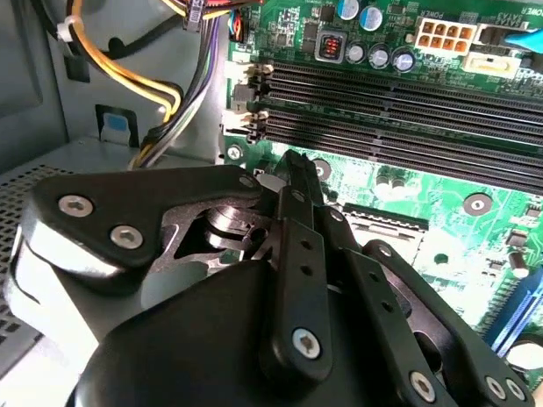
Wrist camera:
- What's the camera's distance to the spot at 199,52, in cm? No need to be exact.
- Depth: 15 cm.
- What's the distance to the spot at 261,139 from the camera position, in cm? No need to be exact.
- The camera is 16 cm from the spot at 261,139.
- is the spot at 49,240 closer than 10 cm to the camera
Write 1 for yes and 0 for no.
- 1
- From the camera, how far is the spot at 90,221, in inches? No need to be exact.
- Roughly 3 in from the viewpoint.
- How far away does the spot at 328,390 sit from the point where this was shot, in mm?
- Estimated at 64 mm.
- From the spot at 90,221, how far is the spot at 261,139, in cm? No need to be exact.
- About 10 cm.
